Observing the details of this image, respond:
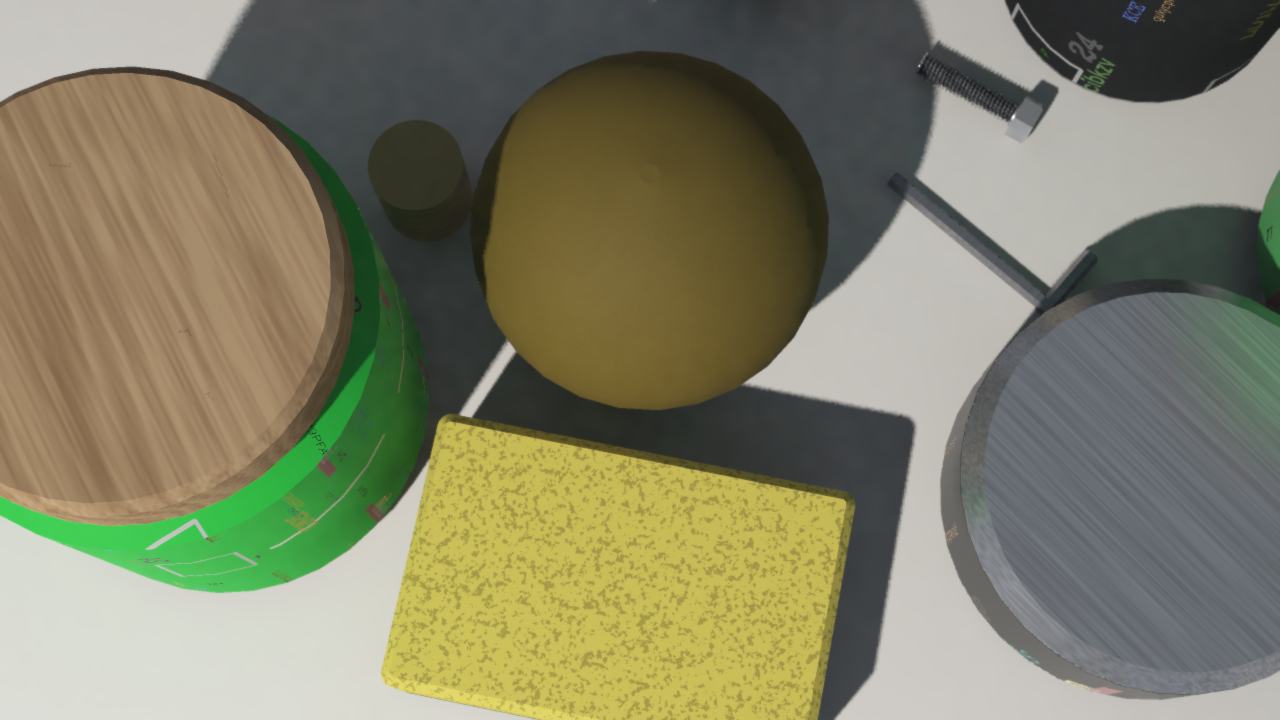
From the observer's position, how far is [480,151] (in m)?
0.413

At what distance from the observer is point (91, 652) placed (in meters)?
0.387

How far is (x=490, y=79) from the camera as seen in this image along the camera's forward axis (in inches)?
16.40

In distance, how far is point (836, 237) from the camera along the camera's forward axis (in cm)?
40.8

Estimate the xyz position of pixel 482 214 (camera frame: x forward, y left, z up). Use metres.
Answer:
(0.354, 0.031, 0.029)

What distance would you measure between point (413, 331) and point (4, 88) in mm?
121

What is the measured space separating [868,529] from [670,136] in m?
0.106

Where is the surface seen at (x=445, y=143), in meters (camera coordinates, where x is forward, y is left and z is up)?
(0.388, 0.042, 0.047)

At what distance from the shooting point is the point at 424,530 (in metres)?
0.364

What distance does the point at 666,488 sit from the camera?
365 millimetres

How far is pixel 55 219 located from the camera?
30.4 centimetres

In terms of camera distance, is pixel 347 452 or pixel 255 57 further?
pixel 255 57

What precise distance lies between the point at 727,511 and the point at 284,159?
117 millimetres

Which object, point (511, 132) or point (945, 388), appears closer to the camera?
point (511, 132)

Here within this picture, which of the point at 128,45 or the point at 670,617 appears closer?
the point at 670,617

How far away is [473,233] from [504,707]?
0.095 m

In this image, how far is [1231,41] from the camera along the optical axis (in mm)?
378
